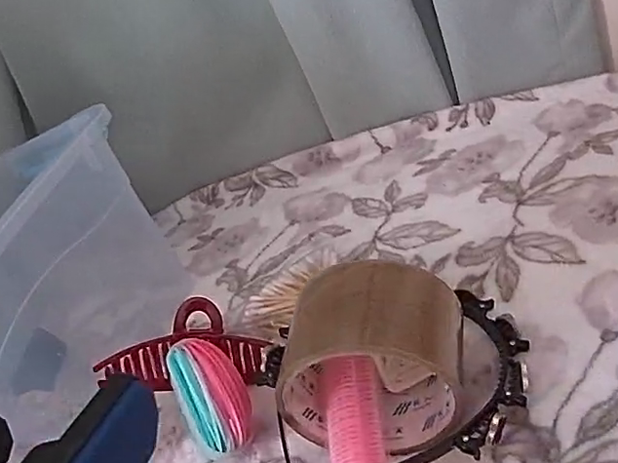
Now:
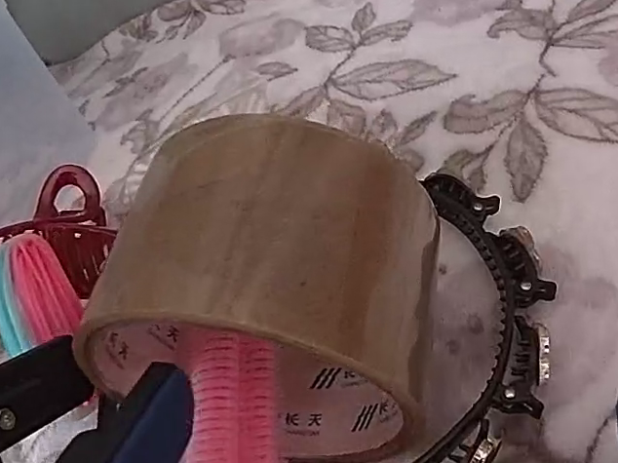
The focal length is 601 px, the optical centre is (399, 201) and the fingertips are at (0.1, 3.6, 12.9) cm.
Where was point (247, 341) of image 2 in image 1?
[362, 376]
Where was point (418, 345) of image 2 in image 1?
[459, 380]
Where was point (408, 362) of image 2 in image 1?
[457, 384]
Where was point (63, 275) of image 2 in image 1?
[226, 360]
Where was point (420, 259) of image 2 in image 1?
[457, 336]
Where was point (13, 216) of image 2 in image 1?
[143, 334]
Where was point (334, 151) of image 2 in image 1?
[409, 275]
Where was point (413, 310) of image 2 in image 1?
[456, 362]
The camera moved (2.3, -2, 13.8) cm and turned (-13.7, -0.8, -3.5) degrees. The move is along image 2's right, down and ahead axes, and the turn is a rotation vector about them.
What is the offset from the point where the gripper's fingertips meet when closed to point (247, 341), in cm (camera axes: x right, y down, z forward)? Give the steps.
Same point in image 1: (362, 376)
Lens distortion: small
Corrected for the turn = (362, 376) rotated by (13.7, 0.8, 3.5) degrees = (366, 225)
Disparity in x = 366 − 247 = 119 px
Pixels from centre = 366 − 399 = -33 px
Depth = (focal length × move right − pixels from centre × move ahead) ÷ disparity = (601 × 2.3 − (-33) × 13.8) ÷ 119 = (1382.3 − (-455.4)) ÷ 119 = 1837.7 ÷ 119 = 15.4 cm
Right of the camera ≈ -4.1 cm
Down from the camera ≈ 3.8 cm
From the fingertips = (right, down, depth) − fingertips = (-4.1, 3.8, 15.4) − (0.1, 3.6, 12.9) = (-4.2, 0.2, 2.5) cm
Is that point where the fingertips would close? no
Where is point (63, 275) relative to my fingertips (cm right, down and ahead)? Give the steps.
Same point in image 1: (226, 360)
Lens distortion: too large to triangulate
Depth by eye ≈ 18.0 cm
Right of the camera ≈ -11.4 cm
Down from the camera ≈ 2.5 cm
From the fingertips = (right, down, depth) − fingertips = (-11.4, 2.5, 18.0) − (0.1, 3.6, 12.9) = (-11.5, -1.1, 5.1) cm
Is that point where the fingertips would close? no
